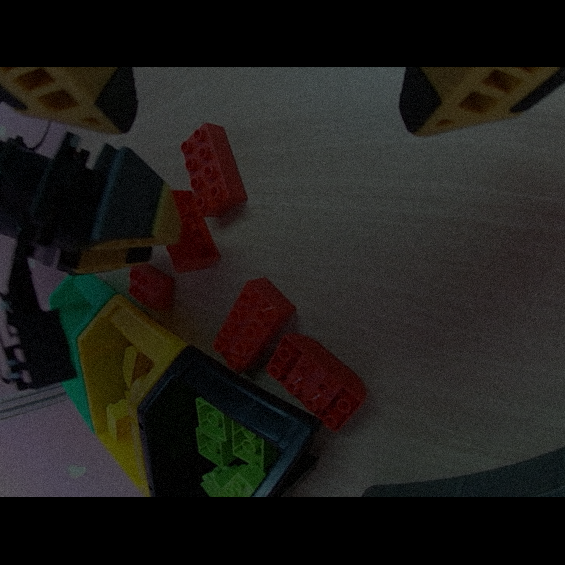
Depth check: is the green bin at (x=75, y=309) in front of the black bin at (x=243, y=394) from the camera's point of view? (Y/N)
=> N.
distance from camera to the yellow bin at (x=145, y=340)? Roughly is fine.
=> 257 mm.
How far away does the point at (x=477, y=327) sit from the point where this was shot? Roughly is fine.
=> 147 mm.
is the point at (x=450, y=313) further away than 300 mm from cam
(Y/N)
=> N.
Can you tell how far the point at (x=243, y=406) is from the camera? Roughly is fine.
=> 202 mm.
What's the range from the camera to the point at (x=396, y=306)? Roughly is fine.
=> 174 mm.
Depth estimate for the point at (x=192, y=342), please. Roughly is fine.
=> 284 mm.
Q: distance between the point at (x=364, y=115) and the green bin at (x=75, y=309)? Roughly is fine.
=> 407 mm.
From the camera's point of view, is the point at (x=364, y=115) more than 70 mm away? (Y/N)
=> Y.
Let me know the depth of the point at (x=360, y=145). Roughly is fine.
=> 170 mm.
